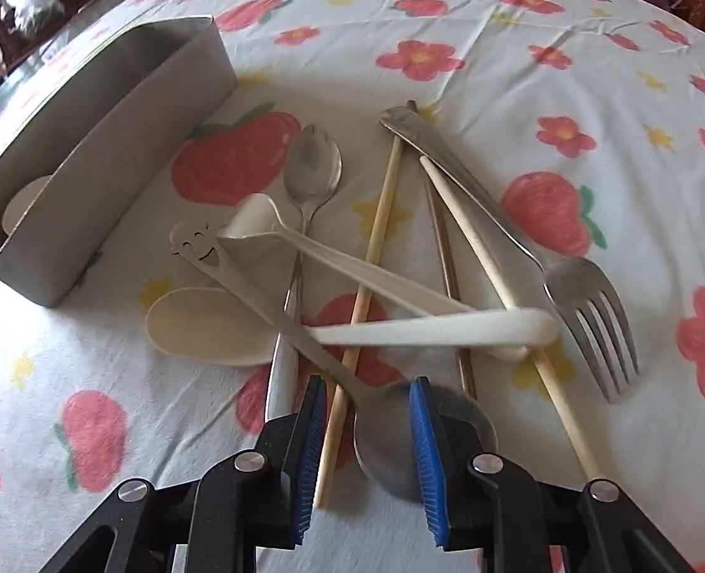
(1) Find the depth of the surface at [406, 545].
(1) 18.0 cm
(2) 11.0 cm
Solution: 2
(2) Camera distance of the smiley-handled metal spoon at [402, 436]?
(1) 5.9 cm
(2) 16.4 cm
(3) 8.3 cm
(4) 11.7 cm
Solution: 4
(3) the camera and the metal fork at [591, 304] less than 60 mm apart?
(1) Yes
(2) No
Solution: 2
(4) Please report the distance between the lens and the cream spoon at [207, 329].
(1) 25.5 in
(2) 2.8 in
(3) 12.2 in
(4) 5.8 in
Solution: 4
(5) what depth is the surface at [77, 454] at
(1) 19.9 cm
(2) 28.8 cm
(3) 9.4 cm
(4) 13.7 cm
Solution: 4
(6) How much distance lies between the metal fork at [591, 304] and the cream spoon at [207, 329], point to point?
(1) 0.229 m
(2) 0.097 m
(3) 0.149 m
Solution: 3
